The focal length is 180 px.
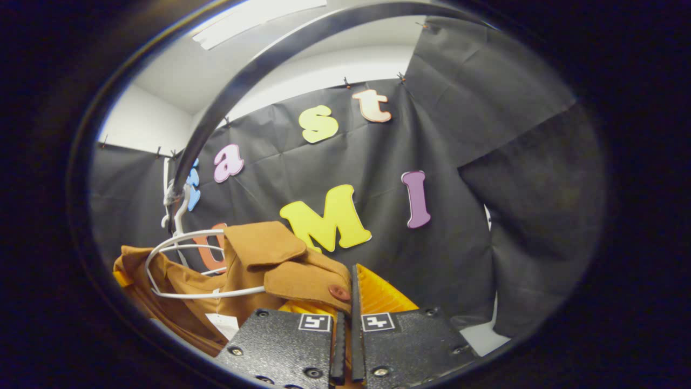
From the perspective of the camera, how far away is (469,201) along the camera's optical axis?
2.520 feet

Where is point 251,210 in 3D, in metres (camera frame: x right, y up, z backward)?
(-0.445, -0.062, -0.723)

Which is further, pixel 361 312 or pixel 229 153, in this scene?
pixel 229 153

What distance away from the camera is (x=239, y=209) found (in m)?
0.723

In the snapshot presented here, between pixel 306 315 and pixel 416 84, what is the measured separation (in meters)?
1.226

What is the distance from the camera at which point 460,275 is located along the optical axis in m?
0.755

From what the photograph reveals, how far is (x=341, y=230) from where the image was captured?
0.766m

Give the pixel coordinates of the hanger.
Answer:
(176, 239)

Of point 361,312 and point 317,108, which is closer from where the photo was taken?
point 361,312

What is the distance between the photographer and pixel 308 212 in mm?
760

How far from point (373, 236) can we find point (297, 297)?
2.340 feet

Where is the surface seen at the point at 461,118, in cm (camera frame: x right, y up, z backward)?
(55.7, 44.1, -61.9)

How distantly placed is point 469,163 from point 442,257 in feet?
1.882

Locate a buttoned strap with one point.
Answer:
[339,292]

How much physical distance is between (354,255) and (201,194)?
923 millimetres

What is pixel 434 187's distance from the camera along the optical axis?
833mm

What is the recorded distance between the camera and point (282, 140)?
832 mm

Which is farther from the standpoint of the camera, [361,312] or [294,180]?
[294,180]

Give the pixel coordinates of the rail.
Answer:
(262, 66)

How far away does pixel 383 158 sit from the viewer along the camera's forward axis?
83.8 centimetres
